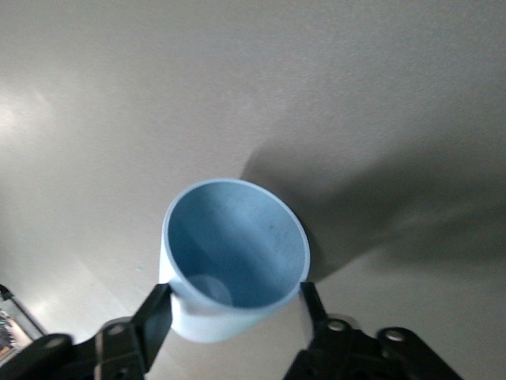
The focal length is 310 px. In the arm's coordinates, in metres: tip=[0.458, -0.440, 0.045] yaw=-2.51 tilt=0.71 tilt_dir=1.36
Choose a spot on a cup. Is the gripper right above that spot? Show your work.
Cup: pixel (235, 262)
Going straight down, the gripper lands at: (236, 309)
Offset right in the image ~ -0.023 m
Offset up in the image ~ -0.001 m
Image right, in the arm's axes = (cos(yaw), sin(yaw)) = (cos(-2.51), sin(-2.51)) = (-0.807, -0.590)
Image up, in the arm's axes = (-sin(yaw), cos(yaw)) = (0.590, -0.807)
Move = offset right * image right + offset up * image up = -0.023 * (-0.807, -0.590) + (-0.001) * (0.590, -0.807) = (0.018, 0.014) m
New position = tip + move = (0.458, -0.440) + (0.018, 0.014) = (0.476, -0.426) m
Length of the move = sqrt(0.018**2 + 0.014**2) = 0.023 m
Lined up (within 0.02 m)? 0.023 >= 0.02, so no
